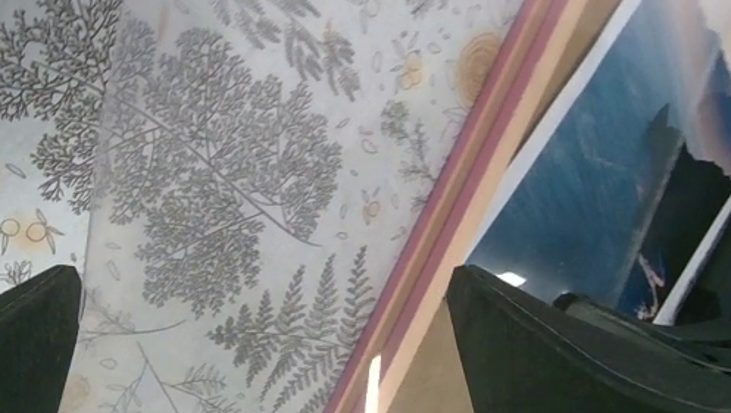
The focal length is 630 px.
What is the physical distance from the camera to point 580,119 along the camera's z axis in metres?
0.398

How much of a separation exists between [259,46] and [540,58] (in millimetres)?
156

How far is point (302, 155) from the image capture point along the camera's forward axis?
27.0cm

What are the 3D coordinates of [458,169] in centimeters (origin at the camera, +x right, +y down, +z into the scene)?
(4.6, -1.9, 33.3)

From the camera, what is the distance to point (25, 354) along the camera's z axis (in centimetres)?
10.6

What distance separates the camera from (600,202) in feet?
1.462

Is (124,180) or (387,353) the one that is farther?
(387,353)

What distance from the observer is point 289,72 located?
0.253 m

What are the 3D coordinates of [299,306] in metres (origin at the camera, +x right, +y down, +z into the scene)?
(-0.032, 0.047, 0.295)

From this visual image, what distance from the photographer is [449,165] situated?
0.335m

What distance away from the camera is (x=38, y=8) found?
183 millimetres

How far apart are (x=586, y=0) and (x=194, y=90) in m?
0.218

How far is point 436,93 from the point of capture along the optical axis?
31.5 centimetres

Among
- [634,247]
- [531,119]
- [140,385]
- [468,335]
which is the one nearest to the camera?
[468,335]

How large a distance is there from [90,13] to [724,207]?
0.571 meters

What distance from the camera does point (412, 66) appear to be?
0.982ft

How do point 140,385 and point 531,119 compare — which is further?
point 531,119

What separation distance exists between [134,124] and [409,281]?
169 millimetres

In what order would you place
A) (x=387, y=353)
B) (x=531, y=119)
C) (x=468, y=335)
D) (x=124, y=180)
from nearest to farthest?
(x=468, y=335)
(x=124, y=180)
(x=387, y=353)
(x=531, y=119)

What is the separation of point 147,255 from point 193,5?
9.5cm

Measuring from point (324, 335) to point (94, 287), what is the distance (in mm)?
124

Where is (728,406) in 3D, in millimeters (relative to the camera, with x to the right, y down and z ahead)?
(36, 20, 69)

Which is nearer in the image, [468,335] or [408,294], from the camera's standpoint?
[468,335]
